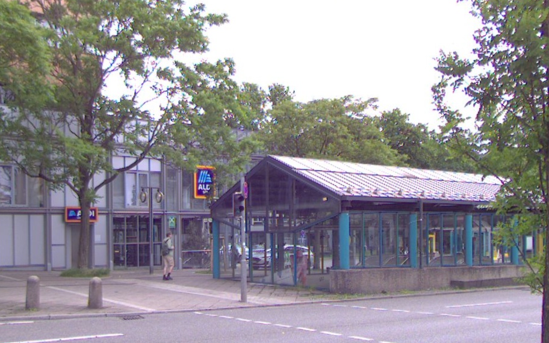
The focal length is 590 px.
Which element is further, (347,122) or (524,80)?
(347,122)

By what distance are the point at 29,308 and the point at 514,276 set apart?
11.0 m

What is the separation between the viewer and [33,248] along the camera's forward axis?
92.2 ft

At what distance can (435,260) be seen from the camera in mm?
22121

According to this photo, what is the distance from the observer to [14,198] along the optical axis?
28.0 meters

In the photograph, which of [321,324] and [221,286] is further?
[221,286]

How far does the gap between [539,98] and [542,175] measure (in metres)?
0.55

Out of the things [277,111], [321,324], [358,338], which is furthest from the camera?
[277,111]

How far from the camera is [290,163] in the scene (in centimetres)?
2074

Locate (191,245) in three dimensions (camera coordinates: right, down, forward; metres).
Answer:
(-5.48, 4.64, 38.49)

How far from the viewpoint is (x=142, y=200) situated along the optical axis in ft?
107

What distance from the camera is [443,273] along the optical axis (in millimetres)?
22034

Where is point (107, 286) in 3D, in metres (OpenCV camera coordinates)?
(-5.31, 3.48, 18.23)

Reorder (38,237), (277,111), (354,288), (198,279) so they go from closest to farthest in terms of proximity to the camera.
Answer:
(354,288) < (198,279) < (38,237) < (277,111)

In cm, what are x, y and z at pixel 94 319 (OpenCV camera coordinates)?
(-361, 285, 1144)

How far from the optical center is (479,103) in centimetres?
474

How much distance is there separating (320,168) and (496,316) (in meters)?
10.3

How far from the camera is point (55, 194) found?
29.1 meters

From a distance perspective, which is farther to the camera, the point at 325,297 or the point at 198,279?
the point at 198,279

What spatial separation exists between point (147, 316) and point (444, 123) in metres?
8.74

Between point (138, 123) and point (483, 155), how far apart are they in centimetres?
2497

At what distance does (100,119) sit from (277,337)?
2253cm

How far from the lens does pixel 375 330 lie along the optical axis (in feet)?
32.6
